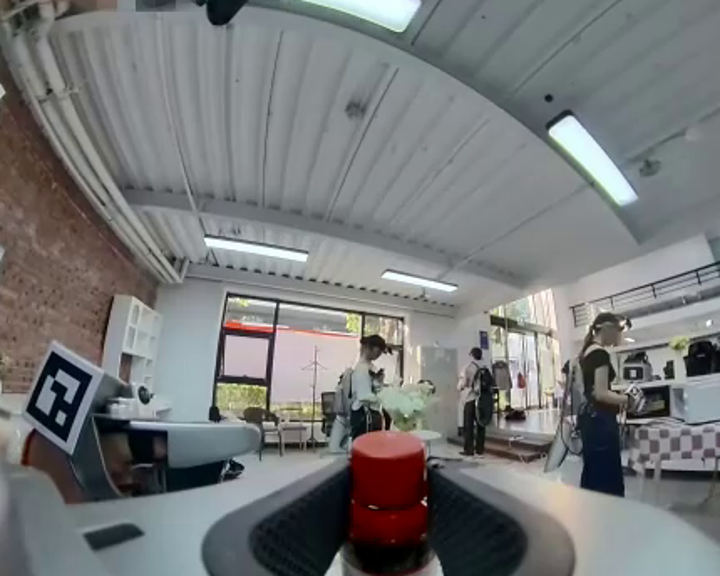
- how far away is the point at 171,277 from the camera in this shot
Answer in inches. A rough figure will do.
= 139
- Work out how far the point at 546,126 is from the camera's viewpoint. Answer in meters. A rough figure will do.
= 1.22
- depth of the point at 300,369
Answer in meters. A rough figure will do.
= 4.16
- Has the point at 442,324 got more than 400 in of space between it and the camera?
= No.
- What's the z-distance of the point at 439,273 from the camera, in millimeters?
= 3922
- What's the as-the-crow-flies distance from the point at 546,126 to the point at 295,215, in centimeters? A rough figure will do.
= 247
